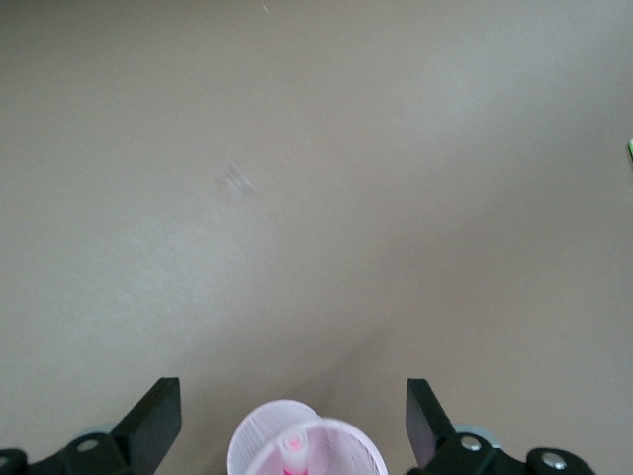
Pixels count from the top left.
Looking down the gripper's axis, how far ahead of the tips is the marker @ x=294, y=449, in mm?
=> The marker @ x=294, y=449: 67 millimetres.
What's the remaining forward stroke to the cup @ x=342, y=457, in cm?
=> About 6.7 centimetres.
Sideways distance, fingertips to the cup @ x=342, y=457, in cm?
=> 2.5 centimetres to the right or so.
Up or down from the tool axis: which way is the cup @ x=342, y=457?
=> Go down.
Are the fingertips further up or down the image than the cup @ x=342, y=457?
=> The fingertips are further up in the image.
